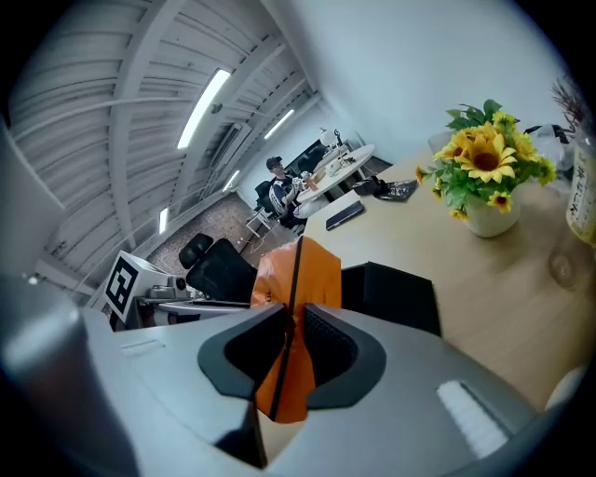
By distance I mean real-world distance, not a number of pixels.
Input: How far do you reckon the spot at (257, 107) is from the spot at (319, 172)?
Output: 3.31 m
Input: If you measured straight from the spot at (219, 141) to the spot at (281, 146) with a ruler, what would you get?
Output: 2.03 m
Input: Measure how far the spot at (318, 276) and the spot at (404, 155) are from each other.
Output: 2.20 m
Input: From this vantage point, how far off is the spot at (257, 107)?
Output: 2.89 m
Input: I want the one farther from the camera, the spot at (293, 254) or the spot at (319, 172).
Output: the spot at (319, 172)
